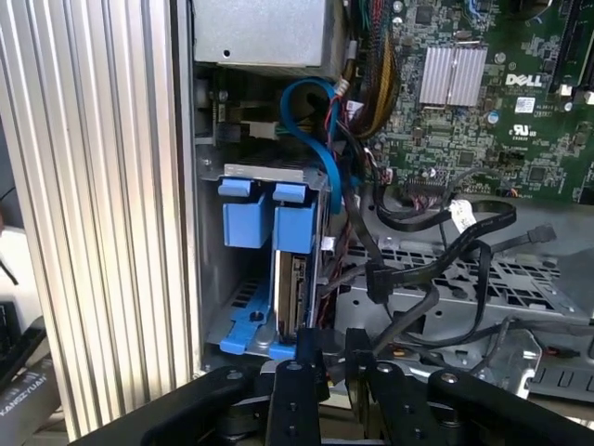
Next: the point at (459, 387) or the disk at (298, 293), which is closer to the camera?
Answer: the point at (459, 387)
